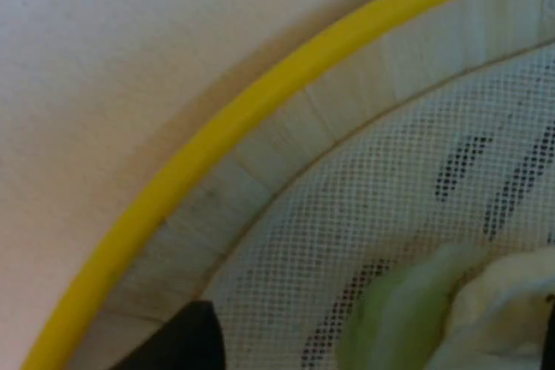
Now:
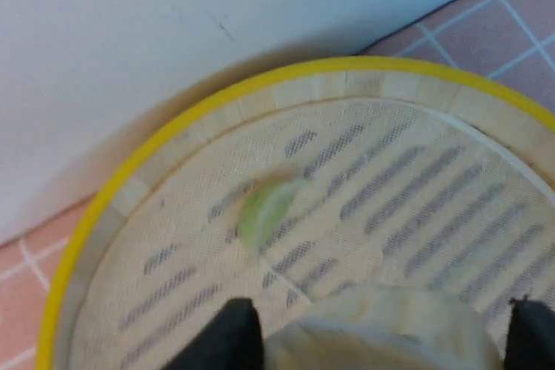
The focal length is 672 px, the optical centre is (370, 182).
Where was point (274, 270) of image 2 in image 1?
out of view
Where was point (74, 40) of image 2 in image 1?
out of view
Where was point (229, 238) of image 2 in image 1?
out of view
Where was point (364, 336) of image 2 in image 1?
moved
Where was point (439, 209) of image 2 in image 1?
out of view
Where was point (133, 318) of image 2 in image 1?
out of view
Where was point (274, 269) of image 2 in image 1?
out of view
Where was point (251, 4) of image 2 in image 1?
out of view
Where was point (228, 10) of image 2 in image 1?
out of view
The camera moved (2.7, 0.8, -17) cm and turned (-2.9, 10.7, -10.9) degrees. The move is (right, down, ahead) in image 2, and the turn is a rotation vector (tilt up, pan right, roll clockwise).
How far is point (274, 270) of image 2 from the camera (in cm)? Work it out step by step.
In image 1: out of view, so can't triangulate
Depth by eye ≈ 29.6 cm
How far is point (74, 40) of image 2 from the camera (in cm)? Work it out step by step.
In image 1: out of view, so can't triangulate
Depth by eye ≈ 21.8 cm
